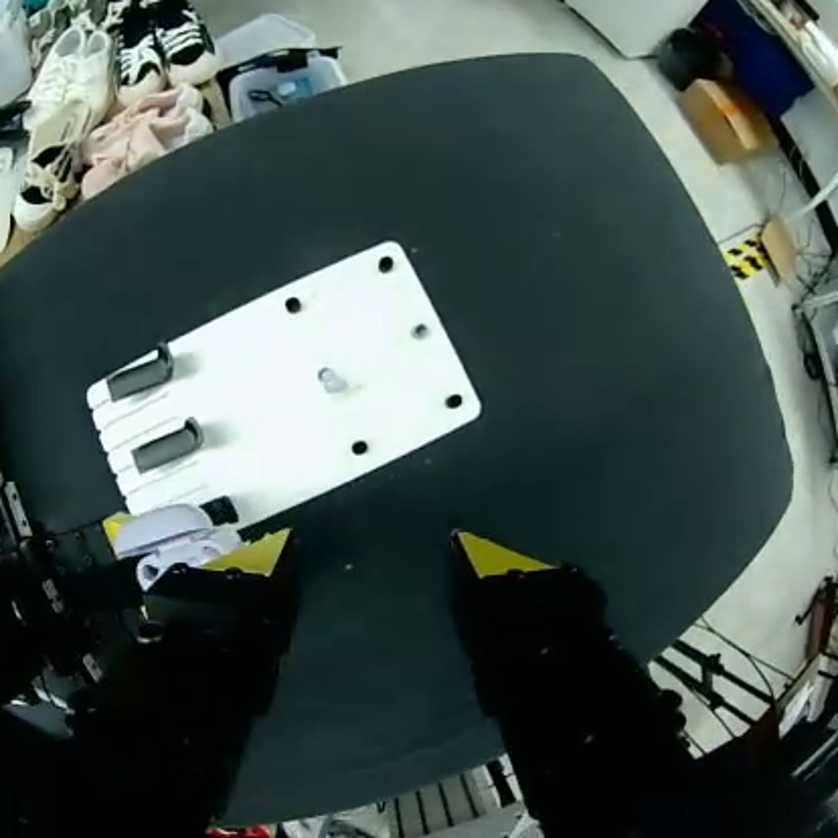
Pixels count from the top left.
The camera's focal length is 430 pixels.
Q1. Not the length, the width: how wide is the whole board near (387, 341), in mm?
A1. 160 mm

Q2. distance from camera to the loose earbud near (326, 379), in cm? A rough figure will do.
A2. 30 cm

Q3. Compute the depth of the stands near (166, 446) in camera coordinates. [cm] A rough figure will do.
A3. 29 cm

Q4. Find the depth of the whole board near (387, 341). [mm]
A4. 332 mm

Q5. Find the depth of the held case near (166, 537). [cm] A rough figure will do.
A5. 15 cm

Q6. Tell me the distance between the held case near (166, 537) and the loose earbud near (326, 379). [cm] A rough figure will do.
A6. 16 cm

